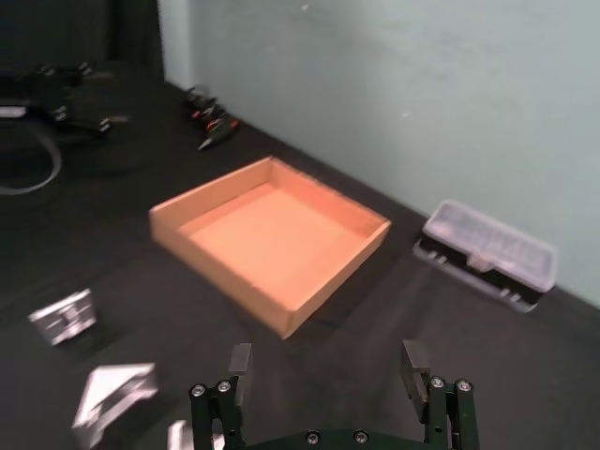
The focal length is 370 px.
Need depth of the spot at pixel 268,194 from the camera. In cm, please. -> Somewhere near 53.4 centimeters.
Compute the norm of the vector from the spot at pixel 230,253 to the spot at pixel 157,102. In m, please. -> Just about 0.439 meters.
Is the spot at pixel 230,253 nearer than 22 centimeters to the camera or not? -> Nope.
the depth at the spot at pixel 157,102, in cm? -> It's 71.2 centimeters away.
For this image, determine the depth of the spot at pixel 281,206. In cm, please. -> The camera is 51.7 centimeters from the spot at pixel 281,206.
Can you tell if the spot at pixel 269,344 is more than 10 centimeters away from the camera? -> Yep.
